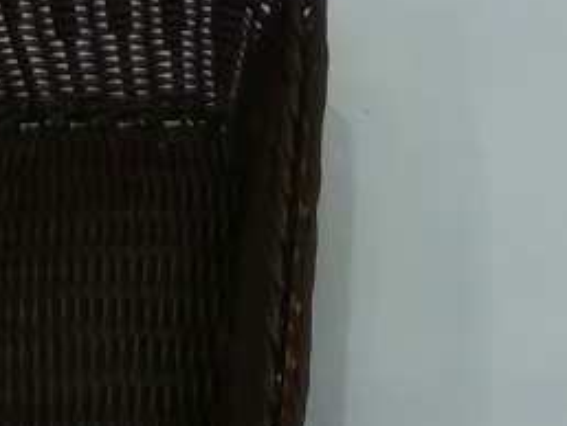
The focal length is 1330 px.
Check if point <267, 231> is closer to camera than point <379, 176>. Yes.
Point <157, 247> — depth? 574 millimeters.
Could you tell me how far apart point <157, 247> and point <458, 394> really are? 144 millimeters.
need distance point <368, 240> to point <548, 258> 77 millimeters.
